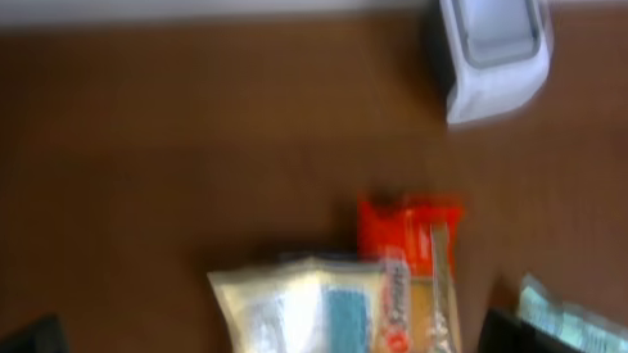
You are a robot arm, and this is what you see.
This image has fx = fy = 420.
<question>What move in the plane perpendicular to the gripper's axis makes the tool tip face the green packet at 596,335 head-on in cm? Round it.</question>
<answer>25 right / 18 down</answer>
<question>How far ahead, along the approach direction, is the green packet at 596,335 from the gripper fingers in cm? Round it. Leave out the unit.</question>
<answer>17</answer>
